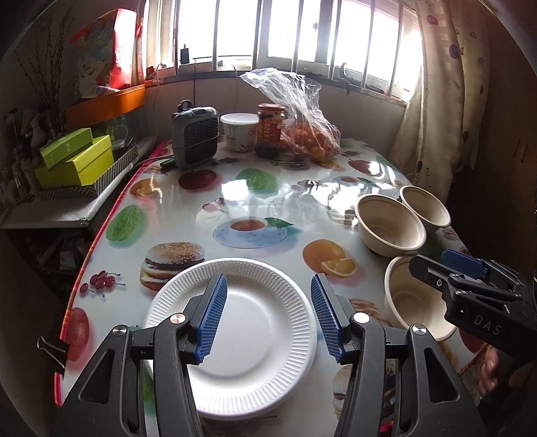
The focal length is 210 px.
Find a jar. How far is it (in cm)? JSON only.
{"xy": [270, 129], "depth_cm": 45.5}
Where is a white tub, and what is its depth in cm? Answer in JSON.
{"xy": [239, 130], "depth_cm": 48.1}
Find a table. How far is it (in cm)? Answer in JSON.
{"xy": [269, 194], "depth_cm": 38.3}
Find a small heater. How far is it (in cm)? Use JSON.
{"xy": [195, 138], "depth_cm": 39.5}
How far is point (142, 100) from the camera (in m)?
0.51
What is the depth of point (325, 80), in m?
0.59
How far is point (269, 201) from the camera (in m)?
0.37
